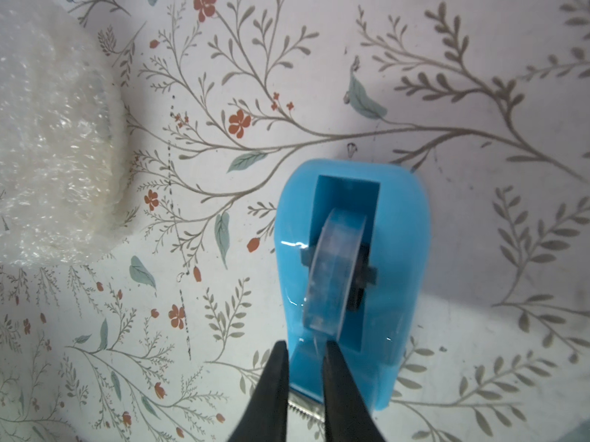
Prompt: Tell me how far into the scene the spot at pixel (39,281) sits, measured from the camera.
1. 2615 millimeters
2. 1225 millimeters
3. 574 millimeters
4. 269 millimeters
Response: 4.

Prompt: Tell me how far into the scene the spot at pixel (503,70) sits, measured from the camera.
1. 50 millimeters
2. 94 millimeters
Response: 2.

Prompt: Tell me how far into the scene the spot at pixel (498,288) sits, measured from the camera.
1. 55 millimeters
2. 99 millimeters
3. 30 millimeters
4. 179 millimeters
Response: 2.

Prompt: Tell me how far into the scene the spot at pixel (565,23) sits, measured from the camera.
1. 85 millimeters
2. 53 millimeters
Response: 1.

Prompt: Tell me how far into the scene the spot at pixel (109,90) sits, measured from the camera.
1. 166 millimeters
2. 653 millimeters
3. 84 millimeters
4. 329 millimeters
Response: 1.

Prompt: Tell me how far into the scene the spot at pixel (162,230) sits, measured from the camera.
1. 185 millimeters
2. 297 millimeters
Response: 1.

